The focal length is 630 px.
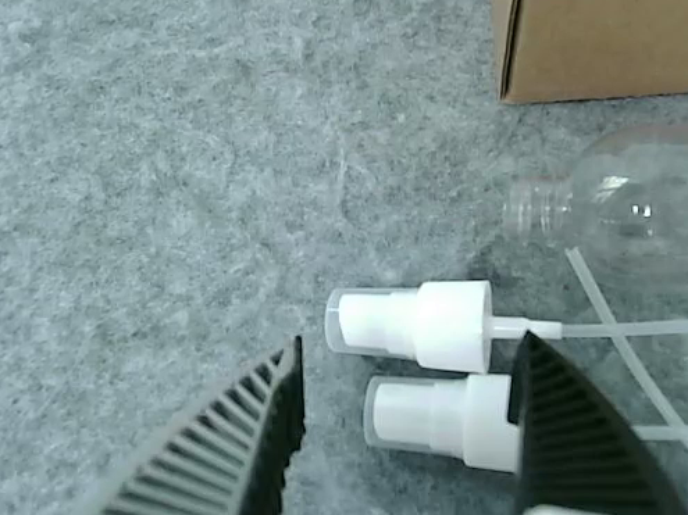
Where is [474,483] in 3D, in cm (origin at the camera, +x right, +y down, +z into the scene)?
(3.3, 5.8, 15.9)

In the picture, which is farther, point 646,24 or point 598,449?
point 646,24

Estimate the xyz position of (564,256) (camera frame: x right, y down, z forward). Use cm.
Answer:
(6.0, 0.0, 16.8)

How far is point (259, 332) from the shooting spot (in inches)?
7.17

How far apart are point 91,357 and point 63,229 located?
4.5 cm

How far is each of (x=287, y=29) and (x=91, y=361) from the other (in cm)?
12.6

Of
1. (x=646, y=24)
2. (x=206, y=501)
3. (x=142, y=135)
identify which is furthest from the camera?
(x=142, y=135)

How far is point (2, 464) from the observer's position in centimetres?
18.7

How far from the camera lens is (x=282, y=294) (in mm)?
185

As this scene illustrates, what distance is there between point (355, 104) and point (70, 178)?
99 millimetres

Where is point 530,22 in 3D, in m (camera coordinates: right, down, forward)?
(0.047, -0.059, 0.155)

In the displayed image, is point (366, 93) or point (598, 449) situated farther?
point (366, 93)

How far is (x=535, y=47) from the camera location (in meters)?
0.16

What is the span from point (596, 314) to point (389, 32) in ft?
0.38

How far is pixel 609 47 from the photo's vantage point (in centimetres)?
16.4

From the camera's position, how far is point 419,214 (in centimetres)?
18.4

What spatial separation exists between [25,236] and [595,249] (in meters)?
0.18

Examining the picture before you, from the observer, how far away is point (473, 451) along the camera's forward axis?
0.14 metres

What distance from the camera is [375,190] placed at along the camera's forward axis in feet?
0.62

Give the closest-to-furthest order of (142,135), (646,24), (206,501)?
1. (206,501)
2. (646,24)
3. (142,135)

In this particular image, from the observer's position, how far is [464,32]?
203mm

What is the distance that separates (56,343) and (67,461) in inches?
1.38

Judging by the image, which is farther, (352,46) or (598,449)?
(352,46)
